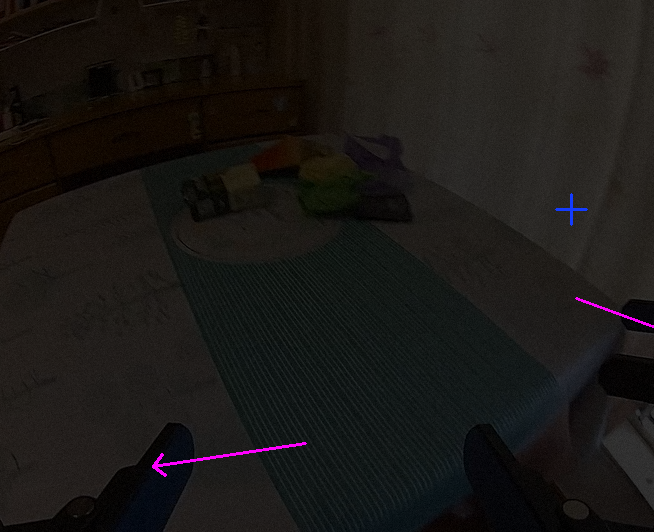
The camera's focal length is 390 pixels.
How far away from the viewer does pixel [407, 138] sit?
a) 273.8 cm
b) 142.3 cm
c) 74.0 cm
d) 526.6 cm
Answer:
c)
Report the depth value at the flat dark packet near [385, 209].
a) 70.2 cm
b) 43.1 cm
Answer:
b)
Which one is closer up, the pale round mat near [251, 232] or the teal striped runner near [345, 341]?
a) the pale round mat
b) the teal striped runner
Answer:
b)
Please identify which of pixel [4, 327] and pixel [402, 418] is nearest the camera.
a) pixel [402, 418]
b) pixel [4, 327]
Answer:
a)
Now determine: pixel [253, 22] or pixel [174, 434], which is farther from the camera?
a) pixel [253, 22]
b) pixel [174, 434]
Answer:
a)
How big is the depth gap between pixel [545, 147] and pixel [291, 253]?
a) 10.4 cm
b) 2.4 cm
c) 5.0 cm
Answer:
a)
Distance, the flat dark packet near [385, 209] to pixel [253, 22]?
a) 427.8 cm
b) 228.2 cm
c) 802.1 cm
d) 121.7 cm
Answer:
d)
